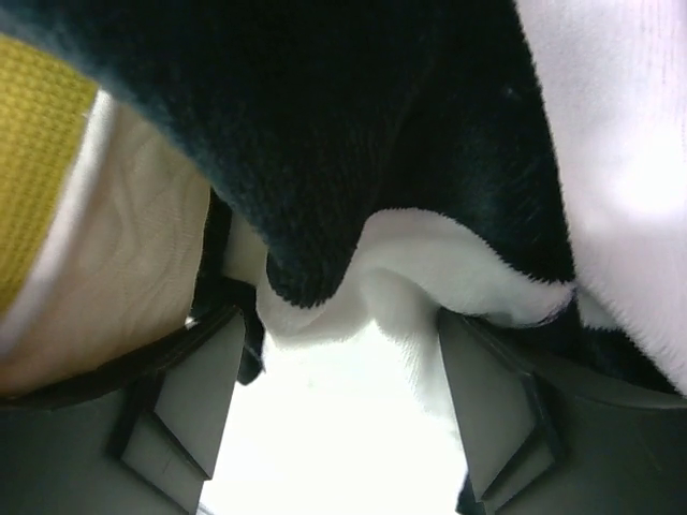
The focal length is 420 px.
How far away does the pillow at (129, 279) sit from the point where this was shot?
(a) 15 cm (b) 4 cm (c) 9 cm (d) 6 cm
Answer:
(c) 9 cm
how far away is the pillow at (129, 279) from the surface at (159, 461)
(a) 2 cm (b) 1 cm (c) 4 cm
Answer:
(c) 4 cm
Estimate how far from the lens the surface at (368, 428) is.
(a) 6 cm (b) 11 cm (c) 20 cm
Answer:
(c) 20 cm
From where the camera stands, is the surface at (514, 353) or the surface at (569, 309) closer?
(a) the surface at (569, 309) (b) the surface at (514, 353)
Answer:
(b) the surface at (514, 353)
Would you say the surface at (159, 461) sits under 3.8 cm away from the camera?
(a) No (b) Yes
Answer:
(a) No
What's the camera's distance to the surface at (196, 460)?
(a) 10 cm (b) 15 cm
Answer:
(a) 10 cm
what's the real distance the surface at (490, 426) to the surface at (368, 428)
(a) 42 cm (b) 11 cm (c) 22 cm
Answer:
(b) 11 cm
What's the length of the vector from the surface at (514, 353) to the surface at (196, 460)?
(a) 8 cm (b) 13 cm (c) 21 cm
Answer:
(a) 8 cm
